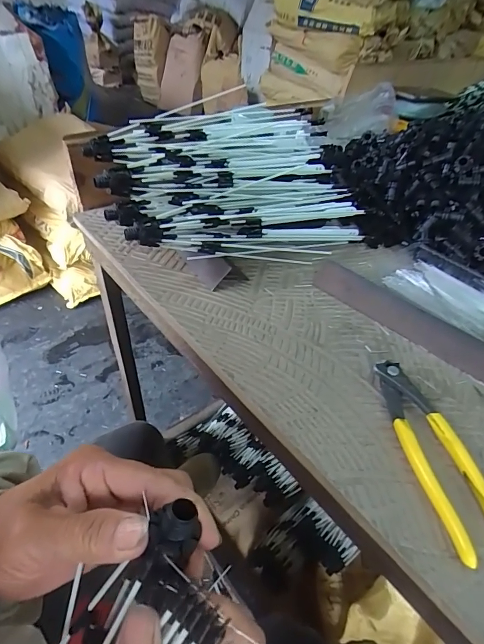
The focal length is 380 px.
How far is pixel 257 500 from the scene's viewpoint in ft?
2.983

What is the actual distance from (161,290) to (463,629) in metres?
0.374

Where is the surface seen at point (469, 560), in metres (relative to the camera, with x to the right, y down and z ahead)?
(0.145, 0.152, 0.245)

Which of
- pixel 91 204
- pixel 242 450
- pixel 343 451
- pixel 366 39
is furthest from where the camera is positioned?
pixel 366 39

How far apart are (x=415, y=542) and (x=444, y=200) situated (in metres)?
0.456

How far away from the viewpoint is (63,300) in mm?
1680

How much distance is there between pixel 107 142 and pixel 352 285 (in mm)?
339

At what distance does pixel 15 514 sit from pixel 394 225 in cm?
54.9

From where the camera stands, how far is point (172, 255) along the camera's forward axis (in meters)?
0.486

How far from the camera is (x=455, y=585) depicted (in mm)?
238

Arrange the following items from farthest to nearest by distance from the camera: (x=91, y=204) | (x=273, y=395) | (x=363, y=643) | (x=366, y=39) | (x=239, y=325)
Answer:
(x=366, y=39), (x=363, y=643), (x=91, y=204), (x=239, y=325), (x=273, y=395)

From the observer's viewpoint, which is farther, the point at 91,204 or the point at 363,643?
the point at 363,643

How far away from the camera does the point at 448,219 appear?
1.682 feet

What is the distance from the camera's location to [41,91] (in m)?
1.947

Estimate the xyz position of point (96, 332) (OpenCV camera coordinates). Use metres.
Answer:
(-0.582, 0.041, 1.535)

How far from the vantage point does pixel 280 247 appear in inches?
18.86

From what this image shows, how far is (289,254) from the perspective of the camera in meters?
0.487

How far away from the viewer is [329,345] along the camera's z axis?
389 mm

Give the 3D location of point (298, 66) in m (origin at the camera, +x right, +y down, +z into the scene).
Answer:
(0.322, -1.454, 2.183)

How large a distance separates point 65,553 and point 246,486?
0.813 metres

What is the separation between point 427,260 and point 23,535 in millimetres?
506

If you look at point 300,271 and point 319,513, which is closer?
point 300,271
